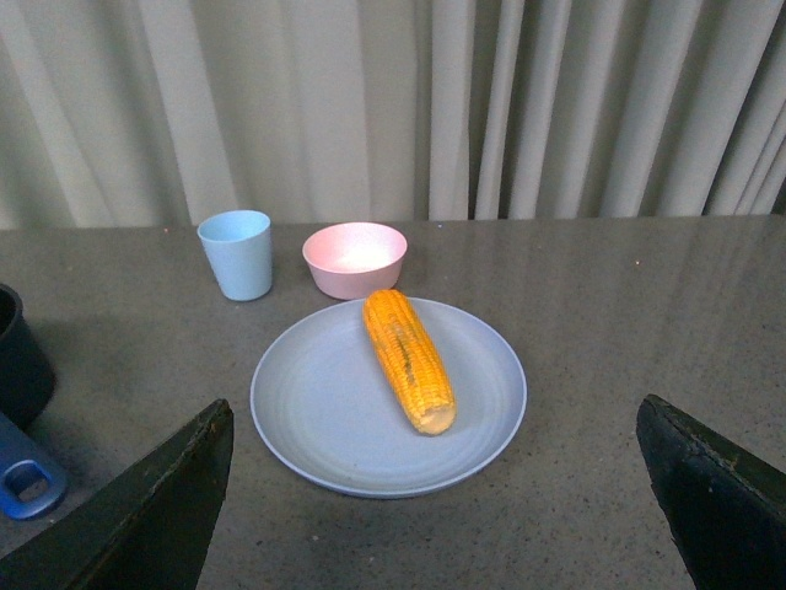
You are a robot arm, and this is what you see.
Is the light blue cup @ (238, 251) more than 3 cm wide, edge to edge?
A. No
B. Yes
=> B.
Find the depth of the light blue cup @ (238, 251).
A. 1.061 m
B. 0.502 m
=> B.
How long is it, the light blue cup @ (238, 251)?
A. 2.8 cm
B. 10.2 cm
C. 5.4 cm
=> B.
